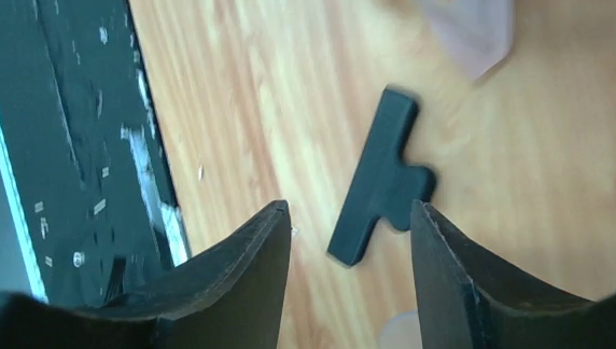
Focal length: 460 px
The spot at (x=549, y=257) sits 230 mm from the camera.
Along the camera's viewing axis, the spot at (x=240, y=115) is 280 mm out.
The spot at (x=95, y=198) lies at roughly 318 mm from the camera.
